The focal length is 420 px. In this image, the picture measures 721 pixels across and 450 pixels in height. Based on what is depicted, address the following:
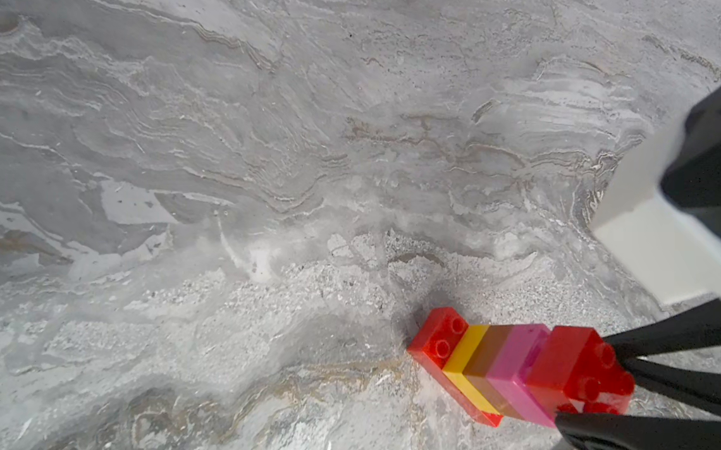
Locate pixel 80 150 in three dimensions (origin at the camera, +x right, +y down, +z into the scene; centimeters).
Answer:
(-13.7, -3.3, 20.9)

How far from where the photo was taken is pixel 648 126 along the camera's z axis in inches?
14.94

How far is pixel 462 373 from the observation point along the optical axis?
0.713ft

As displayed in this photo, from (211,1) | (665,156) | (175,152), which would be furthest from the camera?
(211,1)

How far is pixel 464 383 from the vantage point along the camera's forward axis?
0.224 metres

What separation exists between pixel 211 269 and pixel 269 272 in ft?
0.097

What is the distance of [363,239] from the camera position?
0.833 ft

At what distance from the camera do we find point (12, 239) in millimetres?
190

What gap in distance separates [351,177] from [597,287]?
0.204m

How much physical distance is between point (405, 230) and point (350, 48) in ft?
0.381

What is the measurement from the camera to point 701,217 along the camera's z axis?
9.4cm

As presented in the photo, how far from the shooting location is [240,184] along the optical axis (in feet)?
0.768

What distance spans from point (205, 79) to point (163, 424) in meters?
0.169

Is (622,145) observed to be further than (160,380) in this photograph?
Yes

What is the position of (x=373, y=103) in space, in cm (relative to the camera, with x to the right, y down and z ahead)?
(0.8, -7.3, 27.8)

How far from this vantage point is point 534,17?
1.159ft

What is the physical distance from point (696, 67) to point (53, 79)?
536 mm

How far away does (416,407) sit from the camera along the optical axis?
24.3 cm

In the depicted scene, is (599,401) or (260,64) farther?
(260,64)

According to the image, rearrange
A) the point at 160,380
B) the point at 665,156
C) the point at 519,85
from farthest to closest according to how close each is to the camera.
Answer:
1. the point at 519,85
2. the point at 160,380
3. the point at 665,156

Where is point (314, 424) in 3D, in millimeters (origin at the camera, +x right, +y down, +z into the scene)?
(-25, 99, 220)

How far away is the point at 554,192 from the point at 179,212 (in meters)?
0.260
